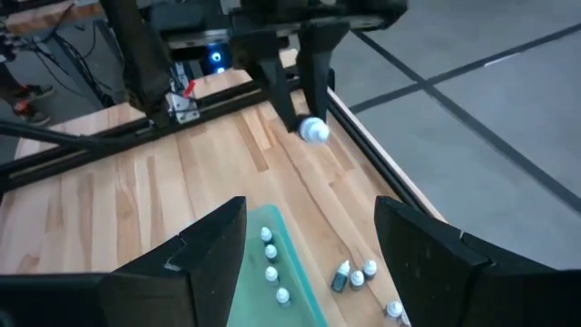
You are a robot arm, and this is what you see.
What width must the gripper clear to close on the pale cap? Answer in millimeters. Answer in JSON.
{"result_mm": 20}
Where along the depth axis is the pale cap, counting from the camera? Answer in millimeters. Answer in JSON.
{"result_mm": 195}
